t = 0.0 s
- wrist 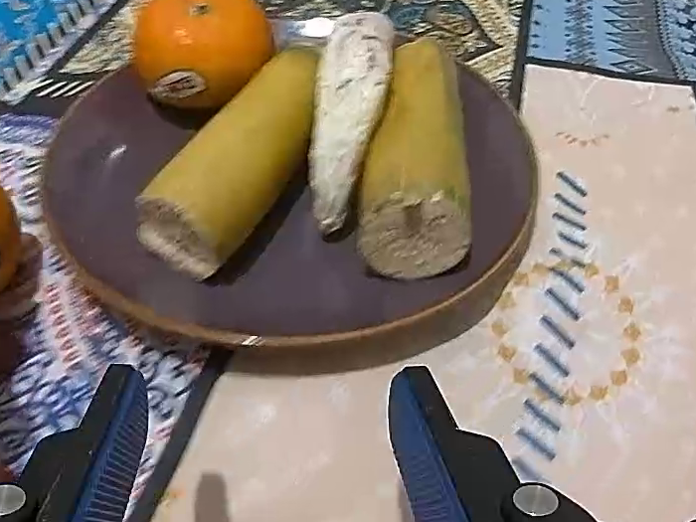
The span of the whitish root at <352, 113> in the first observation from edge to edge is 0.021 metres.
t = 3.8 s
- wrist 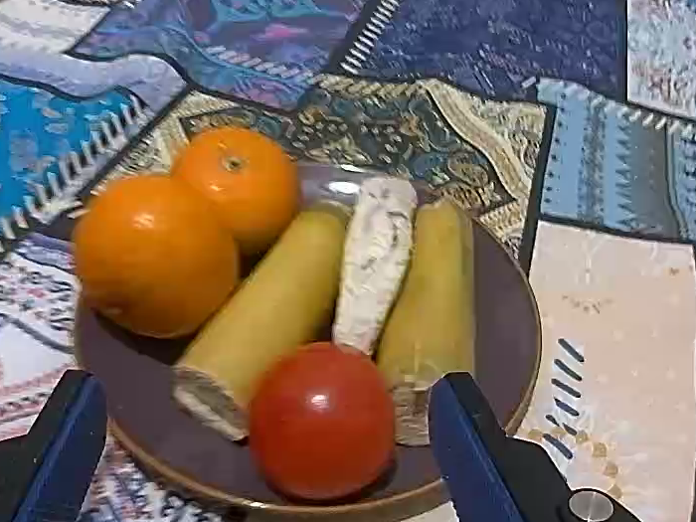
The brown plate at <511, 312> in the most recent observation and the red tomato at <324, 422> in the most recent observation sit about 0.112 metres from each other.
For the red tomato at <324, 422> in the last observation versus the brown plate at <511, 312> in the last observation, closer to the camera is the red tomato.
